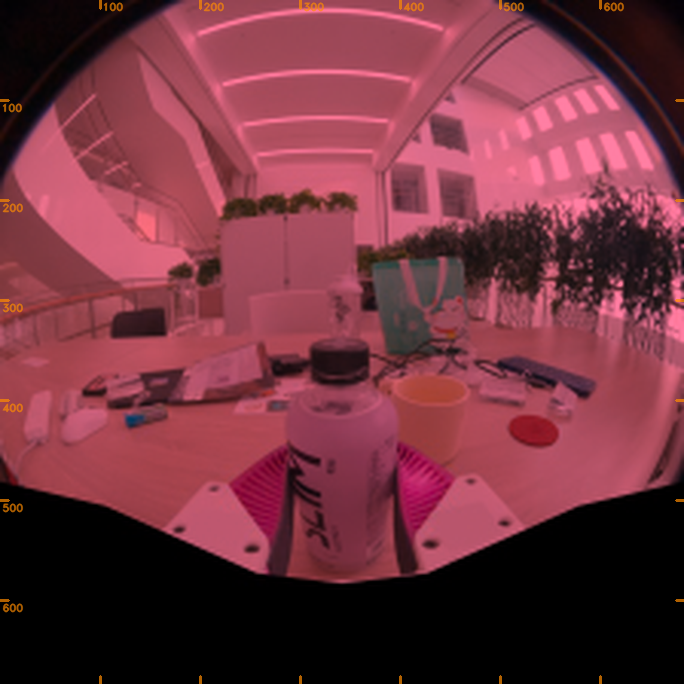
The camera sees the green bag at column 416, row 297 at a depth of 66.6 cm.
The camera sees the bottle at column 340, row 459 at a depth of 10.0 cm.
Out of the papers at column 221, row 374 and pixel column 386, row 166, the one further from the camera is pixel column 386, row 166.
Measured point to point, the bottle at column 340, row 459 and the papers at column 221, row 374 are 50.0 cm apart.
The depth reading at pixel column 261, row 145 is 577.2 cm.
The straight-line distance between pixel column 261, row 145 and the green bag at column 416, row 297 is 788.9 cm.
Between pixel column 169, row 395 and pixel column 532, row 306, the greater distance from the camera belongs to pixel column 532, row 306.
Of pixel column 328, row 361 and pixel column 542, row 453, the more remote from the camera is pixel column 542, row 453.
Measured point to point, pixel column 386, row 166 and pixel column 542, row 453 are 807.4 cm apart.
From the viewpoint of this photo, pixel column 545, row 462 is 22.8 cm away.
